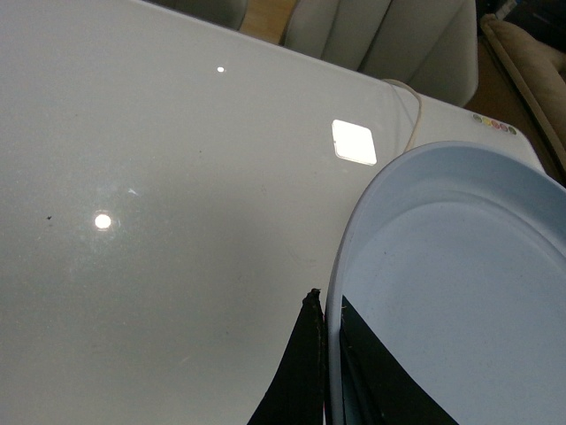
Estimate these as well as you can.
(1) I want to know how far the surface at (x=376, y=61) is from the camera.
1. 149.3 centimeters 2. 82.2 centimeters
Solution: 2
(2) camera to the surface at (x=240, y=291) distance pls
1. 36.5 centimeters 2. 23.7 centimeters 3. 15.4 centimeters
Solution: 1
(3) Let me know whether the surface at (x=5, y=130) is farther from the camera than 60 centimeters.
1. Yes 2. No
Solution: 2
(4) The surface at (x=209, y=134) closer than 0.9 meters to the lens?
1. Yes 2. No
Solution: 1
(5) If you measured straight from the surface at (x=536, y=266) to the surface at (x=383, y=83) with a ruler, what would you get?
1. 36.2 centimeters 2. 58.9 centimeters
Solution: 2
